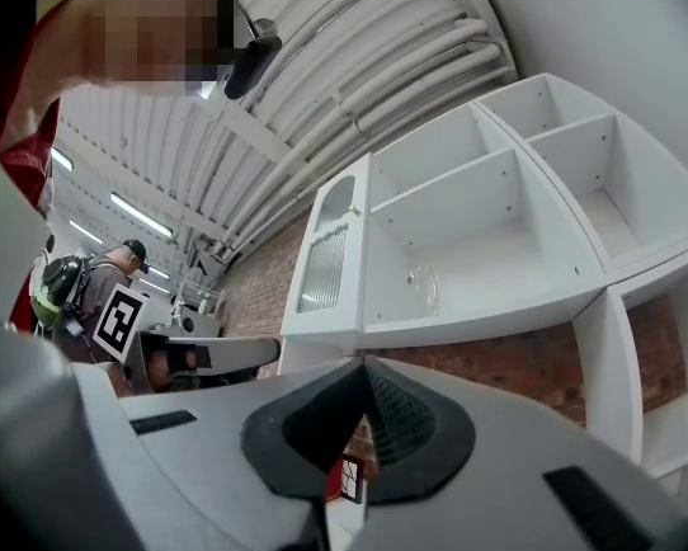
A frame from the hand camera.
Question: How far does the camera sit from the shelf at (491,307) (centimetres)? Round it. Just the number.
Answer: 22

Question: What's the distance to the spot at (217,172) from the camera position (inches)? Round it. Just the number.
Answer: 78

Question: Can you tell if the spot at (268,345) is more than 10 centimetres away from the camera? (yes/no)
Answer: yes

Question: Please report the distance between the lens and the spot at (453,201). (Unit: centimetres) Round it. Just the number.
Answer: 42

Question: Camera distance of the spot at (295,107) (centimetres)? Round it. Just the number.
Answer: 128

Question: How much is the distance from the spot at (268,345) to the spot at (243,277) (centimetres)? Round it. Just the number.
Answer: 270

